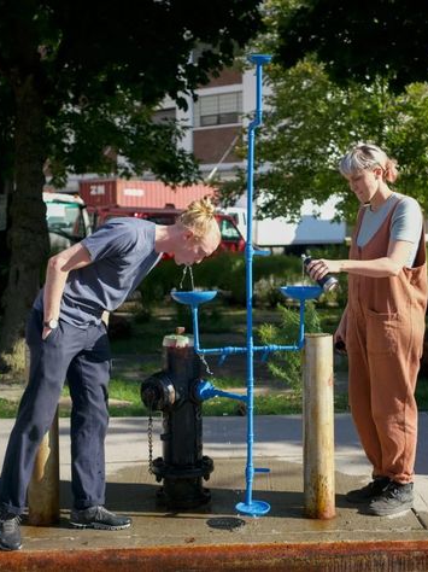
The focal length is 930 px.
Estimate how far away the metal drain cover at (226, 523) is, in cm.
475.0
